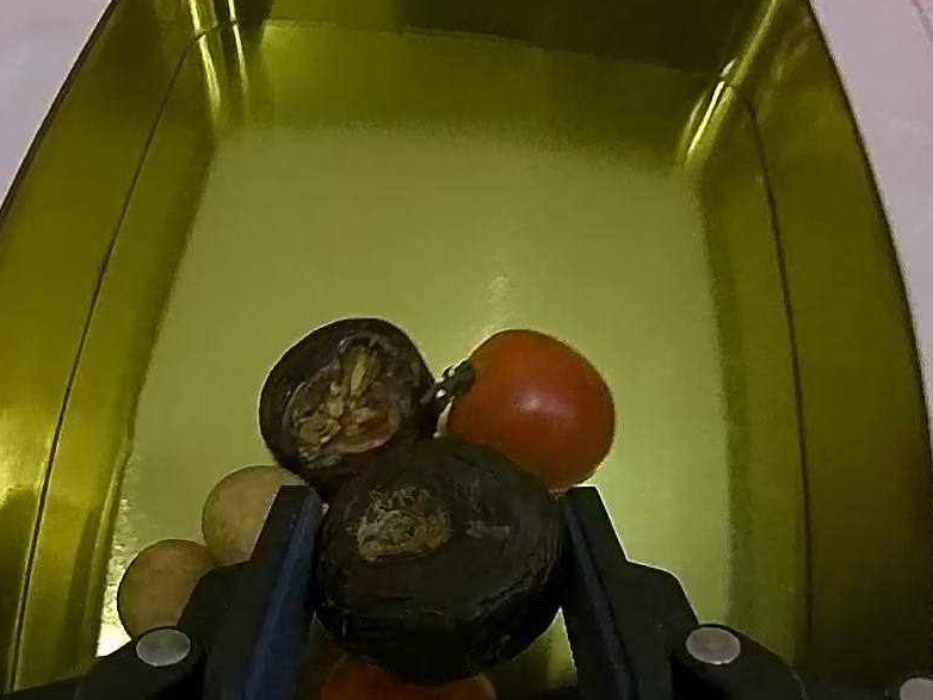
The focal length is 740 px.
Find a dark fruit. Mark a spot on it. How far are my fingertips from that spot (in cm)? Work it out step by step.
Where the fingertips would meet: at (437, 512), depth ≈ 13.1 cm
Dark fruit: at (347, 394), depth ≈ 13.9 cm
Ahead = object depth - fingertip depth = 13.9 - 13.1 = 0.8 cm
Right of the fingertips ≈ -1.7 cm
Down from the fingertips ≈ -2.1 cm
Straight-line distance = sqrt(ahead^2 + right^2 + down^2) = sqrt(0.8^2 + (-1.7)^2 + (-2.1)^2) = 2.8 cm
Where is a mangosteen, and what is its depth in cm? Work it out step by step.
Location: (440, 550)
Edges: (332, 500), (549, 621)
Span in pixels = sqrt((549 - 332)^2 + (621 - 500)^2) = 248 px
Actual span ≈ 3.7 cm
Depth = focal length * actual span / span in pixels = 740 * 3.7 / 248 = 11.0 cm
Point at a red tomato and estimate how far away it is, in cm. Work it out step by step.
Location: (539, 404)
Edges: (471, 367), (610, 446)
Span in pixels = sqrt((610 - 471)^2 + (446 - 367)^2) = 160 px
Actual span ≈ 3.1 cm
Depth = focal length * actual span / span in pixels = 740 * 3.1 / 160 = 14.3 cm
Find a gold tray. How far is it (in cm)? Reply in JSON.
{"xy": [459, 124], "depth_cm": 19.5}
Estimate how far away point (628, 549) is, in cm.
14.9
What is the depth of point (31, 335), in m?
0.134
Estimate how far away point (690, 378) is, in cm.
16.7
